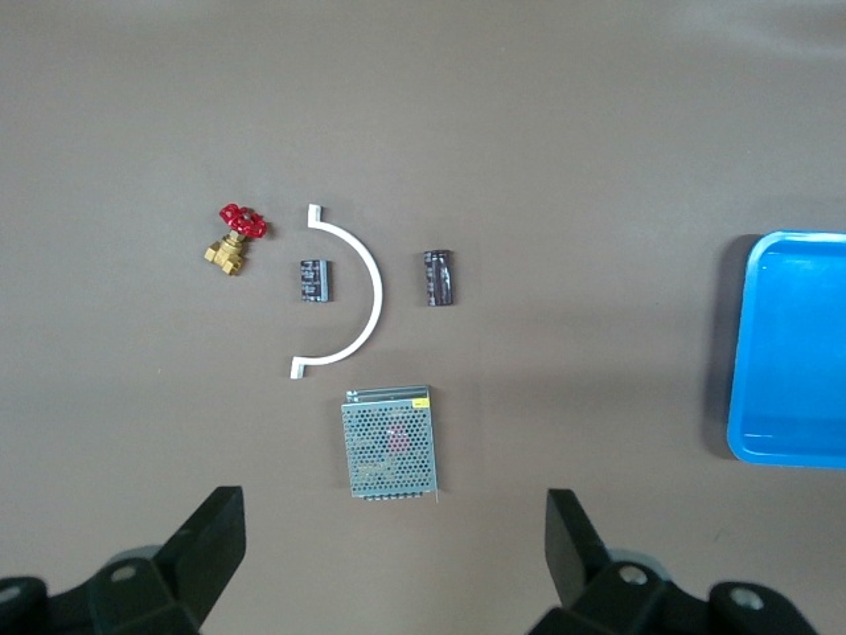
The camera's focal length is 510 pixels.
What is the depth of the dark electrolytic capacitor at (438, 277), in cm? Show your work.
Real span ≈ 6.0 cm
Opposite edges: (436, 250), (441, 304)
Span in pixels = √((441 - 436)² + (304 - 250)²) = 54 px
Distance = focal length × real span / span in pixels = 510 × 6.0 / 54 = 56.7 cm
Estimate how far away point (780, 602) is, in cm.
9.5
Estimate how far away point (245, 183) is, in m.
0.585
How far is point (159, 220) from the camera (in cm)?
59.0
